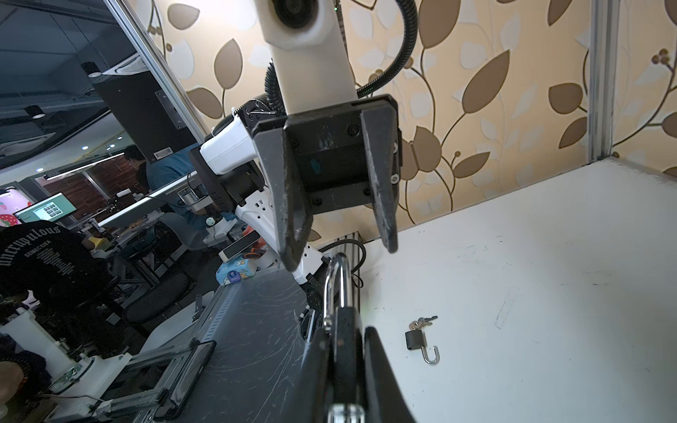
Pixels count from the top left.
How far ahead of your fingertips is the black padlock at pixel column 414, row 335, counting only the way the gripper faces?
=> Looks like 0.234 m.
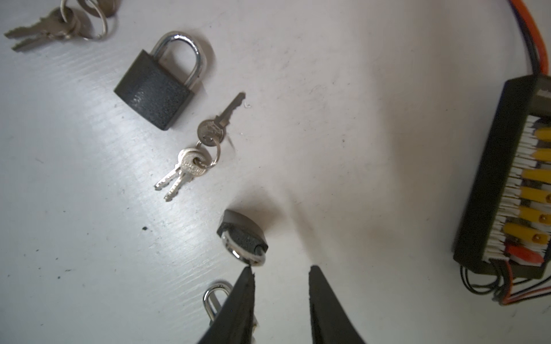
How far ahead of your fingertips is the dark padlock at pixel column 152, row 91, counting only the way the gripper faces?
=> Looks like 0.054 m.
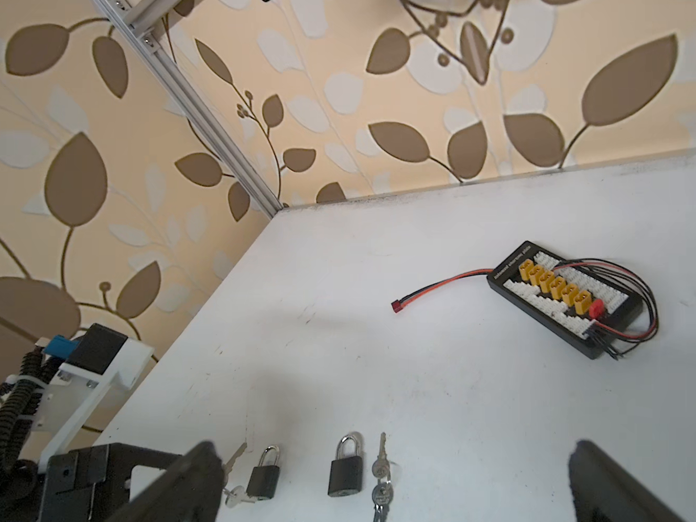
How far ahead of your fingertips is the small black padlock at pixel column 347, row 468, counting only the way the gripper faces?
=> Looks like 0.157 m.
